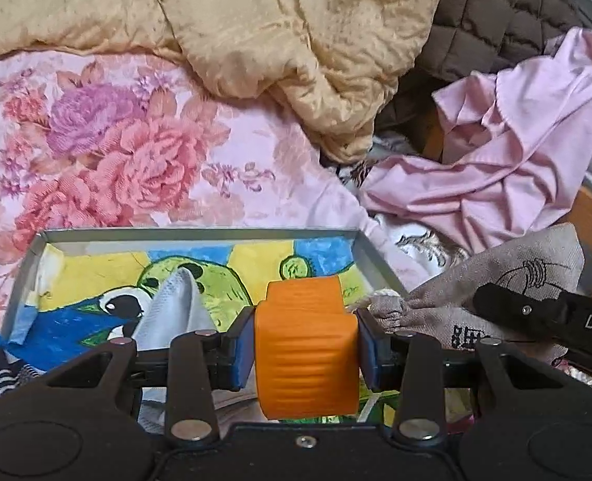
farther from camera: the shallow metal tray at [197, 234] or the orange ribbed block at [304, 349]?
Answer:
shallow metal tray
Estimate the distance between the camera and the surface at [371, 339]. Use centimetres. Number only.
Answer:
11.1
Estimate the real-world distance between the crumpled pink garment at [536, 157] and the shallow metal tray at [197, 234]. Use centimetres. Number only.
Answer:
41.8
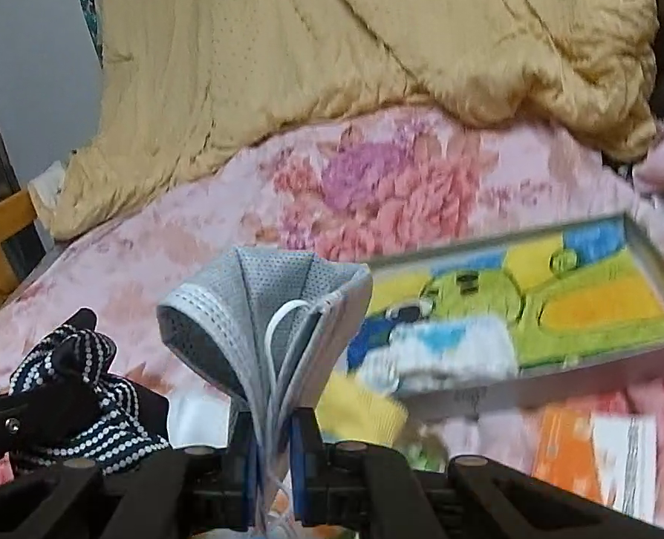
farther from camera: the surface at [616, 325] or the colourful tray at [548, 371]?
Answer:
surface at [616, 325]
Estimate the distance between the camera and the surface at [579, 51]. Use centimetres. Number only.
Answer:
68.4
Estimate the real-world distance between the colourful tray at [548, 371] and the surface at [292, 139]. Use centimetres. Number only.
Answer:
60.6
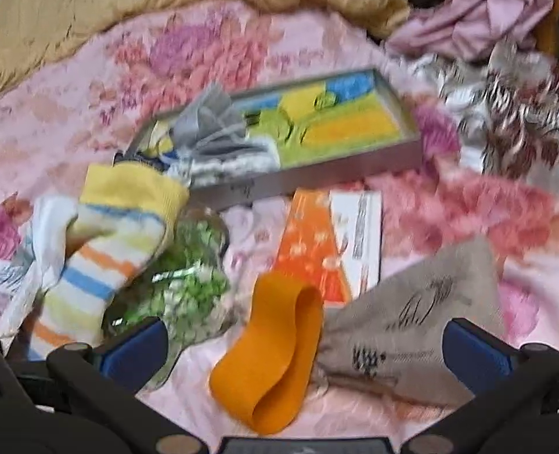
farther from camera: the orange box at [330, 244] or the grey tray at [330, 169]?
Answer:
grey tray
Estimate the distance between the camera and the surface at [77, 331]. Use centimetres. Number only.
Answer:
26.7
Estimate the real-world distance between the striped sock at [115, 256] and the beige cloth pouch at [417, 325]. Use centimetres. Number only.
Answer:
20.6
